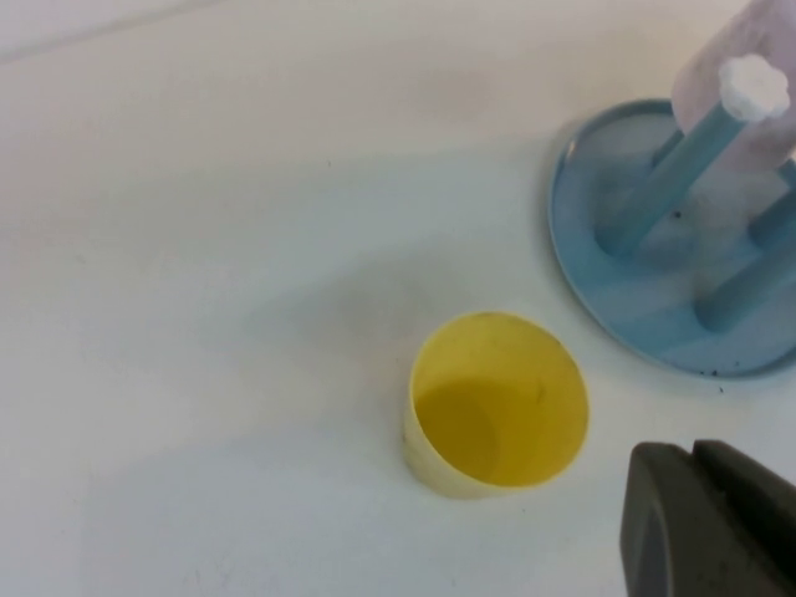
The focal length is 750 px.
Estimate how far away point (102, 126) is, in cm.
46.0
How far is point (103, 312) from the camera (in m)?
0.41
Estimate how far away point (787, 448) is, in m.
0.43
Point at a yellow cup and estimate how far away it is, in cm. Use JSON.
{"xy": [495, 419], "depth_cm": 40.0}
